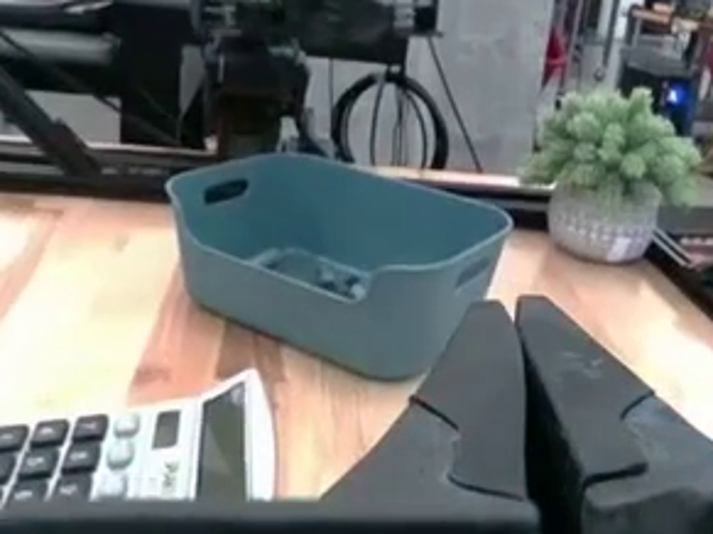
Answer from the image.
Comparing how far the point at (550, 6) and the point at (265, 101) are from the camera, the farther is the point at (550, 6).
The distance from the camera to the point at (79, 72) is 101.8 cm.
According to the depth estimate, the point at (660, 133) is 62.9 cm from the camera.
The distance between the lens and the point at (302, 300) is 46.8 cm.
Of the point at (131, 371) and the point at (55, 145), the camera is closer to the point at (131, 371).
